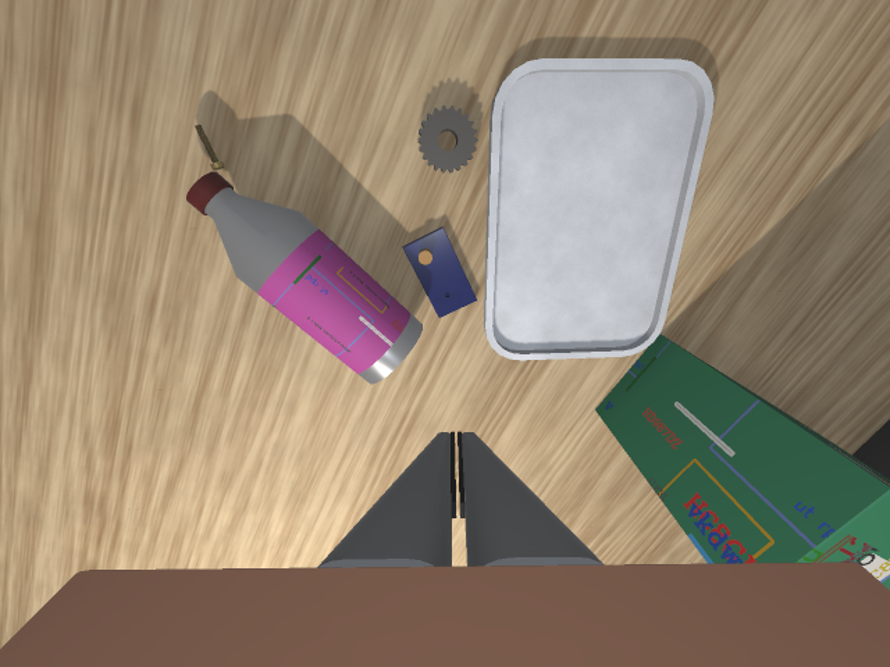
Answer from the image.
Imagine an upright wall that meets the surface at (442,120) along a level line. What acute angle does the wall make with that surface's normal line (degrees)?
0
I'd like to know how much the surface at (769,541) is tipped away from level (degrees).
90
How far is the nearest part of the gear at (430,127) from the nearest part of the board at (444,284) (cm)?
4
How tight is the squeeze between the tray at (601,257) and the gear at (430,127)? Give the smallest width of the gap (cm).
1
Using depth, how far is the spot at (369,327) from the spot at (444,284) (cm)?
8
